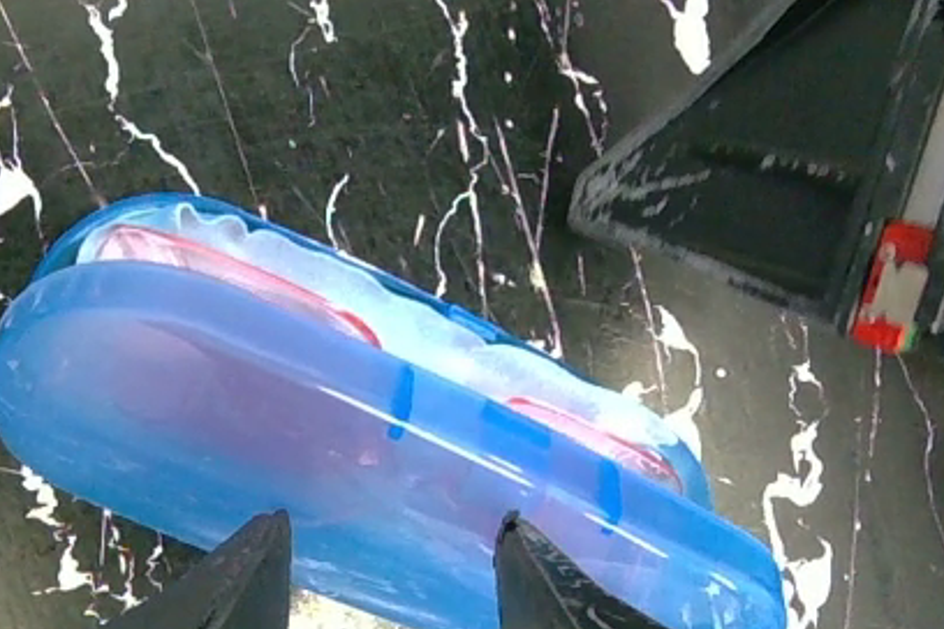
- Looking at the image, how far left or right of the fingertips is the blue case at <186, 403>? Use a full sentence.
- The lateral offset of the blue case at <186, 403> from the gripper fingertips is 32 mm to the left.
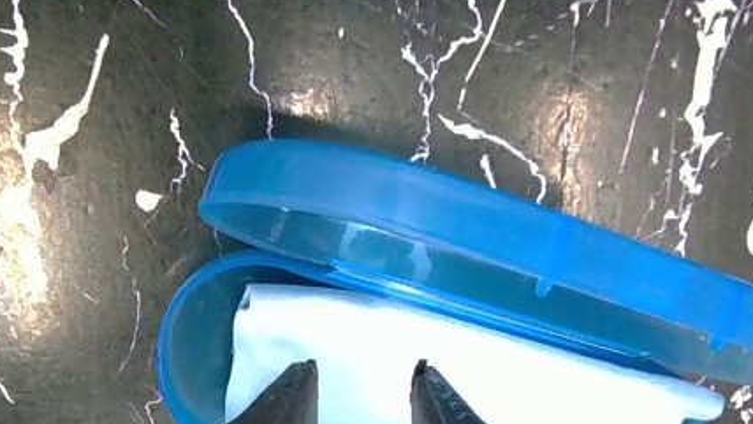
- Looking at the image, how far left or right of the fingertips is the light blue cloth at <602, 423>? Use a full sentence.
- The lateral offset of the light blue cloth at <602, 423> from the gripper fingertips is 71 mm to the right.
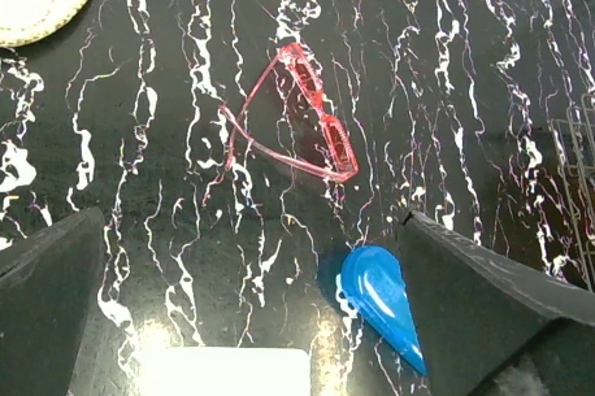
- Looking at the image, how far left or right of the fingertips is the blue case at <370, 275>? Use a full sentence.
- The lateral offset of the blue case at <370, 275> from the gripper fingertips is 107 mm to the right.
